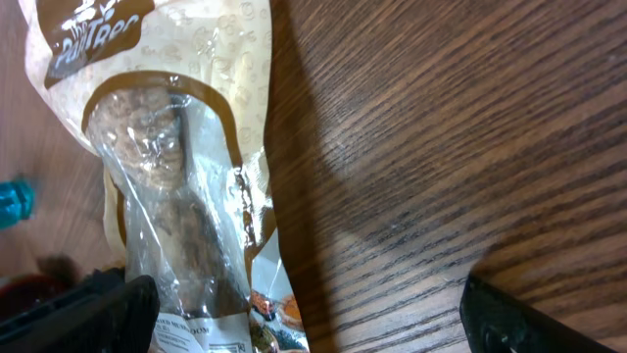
### lateral offset of the packet seen at [149, 68] from the gripper fingers? A rough figure will do.
57mm to the left.

### Lateral shift needed to align the end effector with the bottle seen at [16, 191]? A rough figure will do.
Maybe 261mm to the left.

### Looking through the wrist camera, do I go up or down to face the packet seen at [149, 68] head-on?
In the picture, up.

### Along the gripper's pointing direction, how far is the fingertip plane from the packet seen at [149, 68]? A rough figure will do.
45mm.

